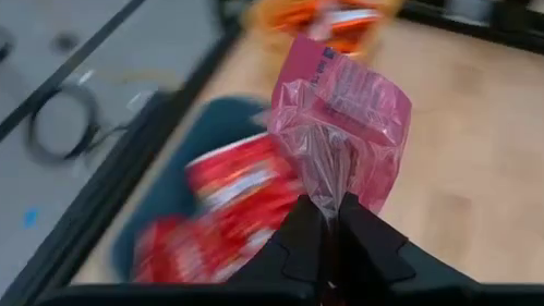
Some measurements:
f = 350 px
Does the pinkish-mauve candy at 343,119 appear deeper in the image than the point at 2,26?
A. No
B. Yes
A

Does the point at 359,151 appear deeper in the image than the point at 496,121?
A. No
B. Yes
A

Does the point at 33,272 appear deeper in the image than the point at 324,15?
A. Yes
B. No
B

What's the range from the camera to the point at 509,160?
A. 5.0 in
B. 2.8 in
C. 15.5 in
D. 8.8 in
C

Any idea how far the pinkish-mauve candy at 343,119 is from the point at 2,26?
A. 187.3 in
B. 377.4 in
C. 92.9 in
D. 46.1 in
C

What is the distance between the camera and the point at 231,133?
A. 10.6 in
B. 15.1 in
B

